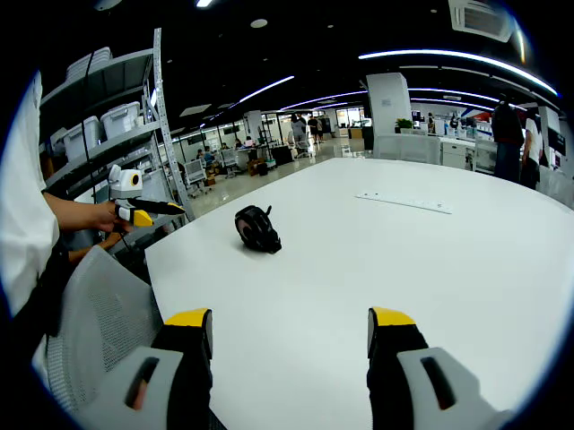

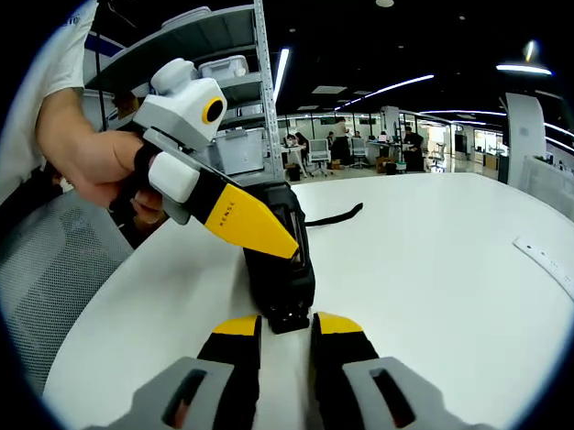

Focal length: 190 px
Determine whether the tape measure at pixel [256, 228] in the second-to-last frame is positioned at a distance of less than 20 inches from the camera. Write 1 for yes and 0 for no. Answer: 1
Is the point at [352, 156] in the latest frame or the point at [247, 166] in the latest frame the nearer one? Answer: the point at [247, 166] in the latest frame
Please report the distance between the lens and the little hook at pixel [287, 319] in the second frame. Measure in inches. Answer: 4 inches
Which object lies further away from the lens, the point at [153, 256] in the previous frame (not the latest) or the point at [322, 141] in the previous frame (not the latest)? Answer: the point at [322, 141] in the previous frame (not the latest)
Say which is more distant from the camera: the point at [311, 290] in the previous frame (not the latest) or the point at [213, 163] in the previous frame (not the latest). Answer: the point at [213, 163] in the previous frame (not the latest)
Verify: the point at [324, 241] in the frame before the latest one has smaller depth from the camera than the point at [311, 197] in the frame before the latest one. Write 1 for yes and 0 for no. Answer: 1
